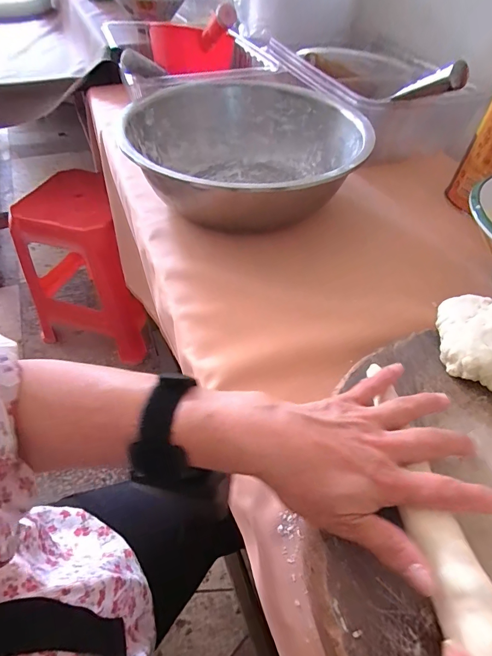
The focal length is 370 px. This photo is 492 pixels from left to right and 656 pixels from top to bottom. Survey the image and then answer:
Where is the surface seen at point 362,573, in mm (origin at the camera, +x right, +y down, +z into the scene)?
(71, 149, 224)

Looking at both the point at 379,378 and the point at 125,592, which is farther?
the point at 125,592

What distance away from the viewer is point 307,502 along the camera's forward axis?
8.46 inches

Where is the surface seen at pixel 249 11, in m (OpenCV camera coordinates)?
(0.008, -0.695, 0.810)

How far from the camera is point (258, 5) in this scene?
0.791 metres

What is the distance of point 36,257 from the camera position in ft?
5.053

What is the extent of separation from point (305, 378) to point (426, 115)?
519 mm

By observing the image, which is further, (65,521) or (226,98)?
(226,98)

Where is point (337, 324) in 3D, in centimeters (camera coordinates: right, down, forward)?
(9.8, -0.4, 39.7)

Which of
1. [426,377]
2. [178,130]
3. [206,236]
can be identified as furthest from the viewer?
[178,130]

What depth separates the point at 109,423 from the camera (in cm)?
22.5

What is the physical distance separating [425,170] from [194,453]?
67.5 cm

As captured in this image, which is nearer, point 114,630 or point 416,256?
point 114,630

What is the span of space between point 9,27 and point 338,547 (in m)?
1.823

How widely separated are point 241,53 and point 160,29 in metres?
0.187

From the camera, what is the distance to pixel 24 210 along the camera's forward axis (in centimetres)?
91.1

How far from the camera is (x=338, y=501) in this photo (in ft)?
0.692

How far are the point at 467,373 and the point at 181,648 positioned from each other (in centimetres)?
83.1

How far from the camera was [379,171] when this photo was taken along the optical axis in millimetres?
656

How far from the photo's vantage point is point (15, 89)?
86.7 centimetres

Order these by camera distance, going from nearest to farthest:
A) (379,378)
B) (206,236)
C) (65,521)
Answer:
(379,378) → (65,521) → (206,236)

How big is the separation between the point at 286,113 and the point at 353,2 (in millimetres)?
498

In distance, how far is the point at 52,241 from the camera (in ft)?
3.259
